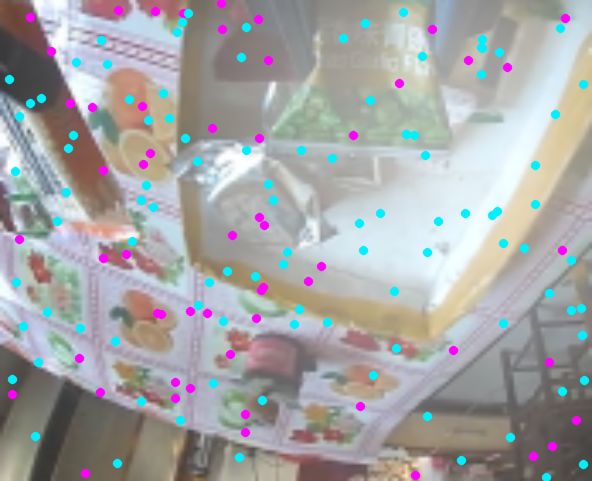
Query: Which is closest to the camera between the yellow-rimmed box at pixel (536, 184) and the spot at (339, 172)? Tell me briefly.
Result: It looks like the yellow-rimmed box at pixel (536, 184) is nearer.
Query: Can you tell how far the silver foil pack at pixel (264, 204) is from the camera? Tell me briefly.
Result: It's roughly 22.4 cm from the lens.
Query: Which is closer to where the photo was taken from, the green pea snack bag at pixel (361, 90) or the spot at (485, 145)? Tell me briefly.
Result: The green pea snack bag at pixel (361, 90) is closest.
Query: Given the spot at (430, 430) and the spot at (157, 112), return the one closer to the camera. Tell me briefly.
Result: The spot at (157, 112) is closest.
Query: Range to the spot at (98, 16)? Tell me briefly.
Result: Depth: 20.8 cm.
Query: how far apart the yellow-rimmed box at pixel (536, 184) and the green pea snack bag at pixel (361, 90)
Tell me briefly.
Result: 13.2 cm
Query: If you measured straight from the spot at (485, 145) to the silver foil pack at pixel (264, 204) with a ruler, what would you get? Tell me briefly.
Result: About 12.7 cm.
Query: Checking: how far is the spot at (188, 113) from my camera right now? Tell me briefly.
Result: Maybe 20.9 cm.
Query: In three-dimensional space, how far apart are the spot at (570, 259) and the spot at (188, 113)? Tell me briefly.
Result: approx 27.6 cm
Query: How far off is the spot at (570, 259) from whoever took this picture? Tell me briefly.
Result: Its depth is about 26.0 cm.
